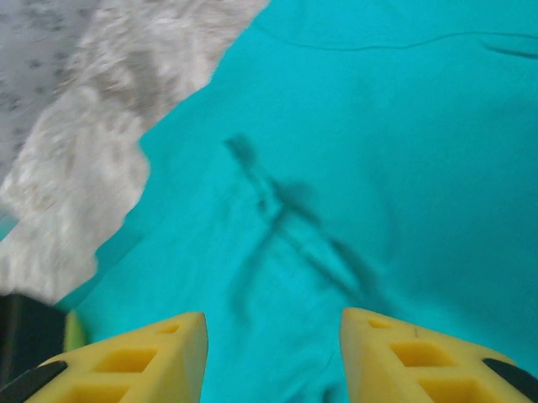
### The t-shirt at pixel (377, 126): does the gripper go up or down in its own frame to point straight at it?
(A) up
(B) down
(A)

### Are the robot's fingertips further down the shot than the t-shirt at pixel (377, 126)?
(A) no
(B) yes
(B)

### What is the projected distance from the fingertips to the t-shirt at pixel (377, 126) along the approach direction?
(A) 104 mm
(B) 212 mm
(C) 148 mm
(A)

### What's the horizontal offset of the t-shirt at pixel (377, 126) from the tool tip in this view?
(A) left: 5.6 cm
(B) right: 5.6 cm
(B)

